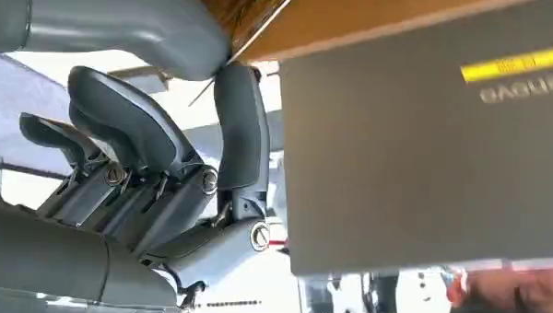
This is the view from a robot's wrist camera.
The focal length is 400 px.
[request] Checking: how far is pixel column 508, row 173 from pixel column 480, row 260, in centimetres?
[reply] Straight line: 6.5 centimetres.
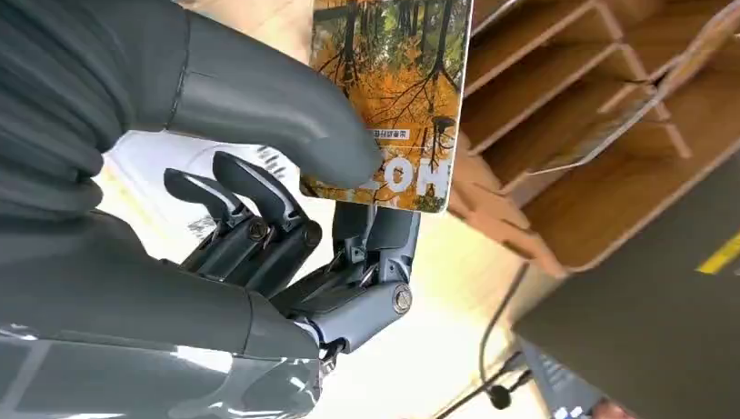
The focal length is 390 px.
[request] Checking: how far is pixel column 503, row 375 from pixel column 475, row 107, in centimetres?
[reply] Straight line: 34.1 centimetres.
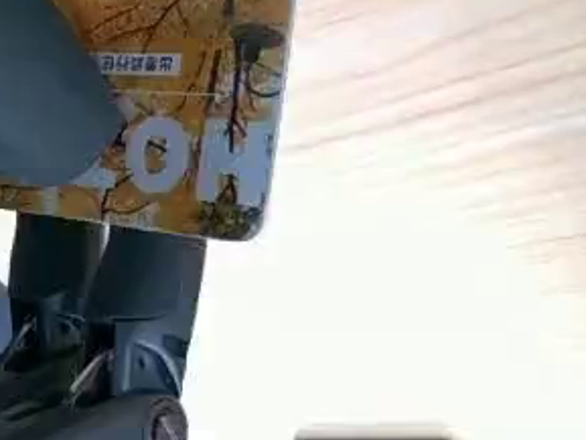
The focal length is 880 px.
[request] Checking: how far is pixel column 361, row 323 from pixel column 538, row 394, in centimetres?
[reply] Straight line: 8.5 centimetres.
